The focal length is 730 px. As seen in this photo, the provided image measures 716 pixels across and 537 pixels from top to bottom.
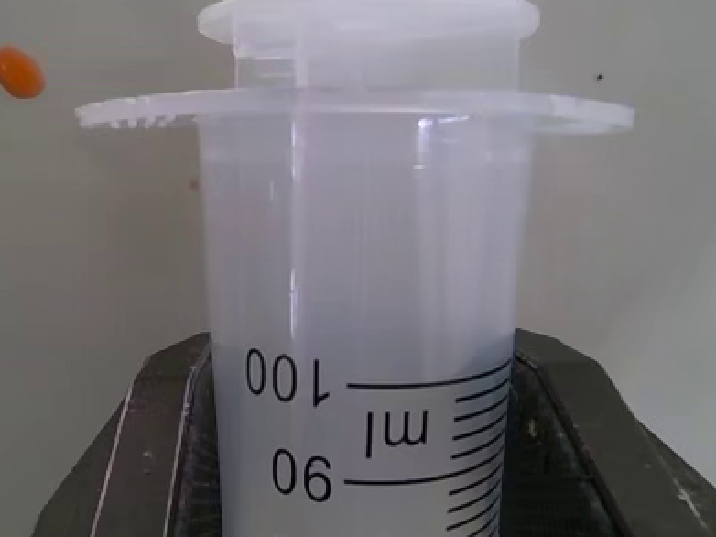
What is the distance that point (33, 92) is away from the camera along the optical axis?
0.332ft

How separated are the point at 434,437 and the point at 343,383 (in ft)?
0.037

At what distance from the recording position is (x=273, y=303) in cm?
7.2

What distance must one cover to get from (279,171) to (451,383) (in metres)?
0.027

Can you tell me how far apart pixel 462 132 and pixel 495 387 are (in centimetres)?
2.7

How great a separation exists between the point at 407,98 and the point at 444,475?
0.038 metres

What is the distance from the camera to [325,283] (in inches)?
2.78

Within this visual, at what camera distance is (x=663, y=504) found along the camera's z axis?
0.061 m

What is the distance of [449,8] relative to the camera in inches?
2.94

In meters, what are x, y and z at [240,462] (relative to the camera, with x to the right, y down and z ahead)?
(-0.013, 0.021, 0.077)

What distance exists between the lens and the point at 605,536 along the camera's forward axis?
63 mm

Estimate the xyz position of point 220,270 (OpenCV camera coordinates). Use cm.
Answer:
(-1.5, 0.0, 7.6)

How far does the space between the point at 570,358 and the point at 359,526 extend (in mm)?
29

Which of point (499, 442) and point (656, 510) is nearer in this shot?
point (656, 510)

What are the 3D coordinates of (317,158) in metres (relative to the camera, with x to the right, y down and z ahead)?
(-0.004, -0.011, 0.070)

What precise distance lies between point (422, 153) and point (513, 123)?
0.012 meters

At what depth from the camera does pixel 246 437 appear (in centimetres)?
7.6

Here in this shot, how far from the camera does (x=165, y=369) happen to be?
2.98 inches

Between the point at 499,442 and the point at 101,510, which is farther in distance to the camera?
the point at 499,442

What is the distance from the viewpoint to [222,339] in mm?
77
